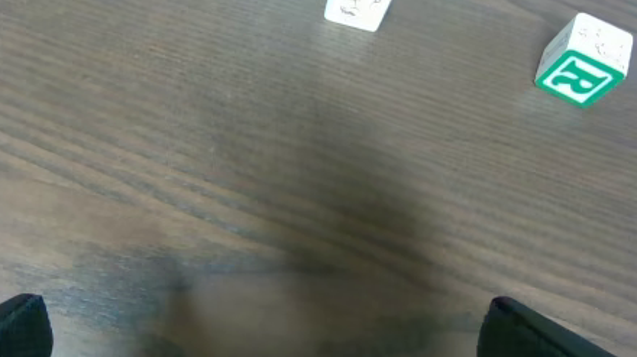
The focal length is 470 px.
<question>If the white-and-green cube at (587,54) were pushed sideways toward the image's middle, would it go left or right?</question>
<answer>left</answer>
<question>From the camera's perspective, should a hand pushing the white-and-green cube at (587,54) sideways away from the gripper start on its left or right side?</question>
<answer>left</answer>
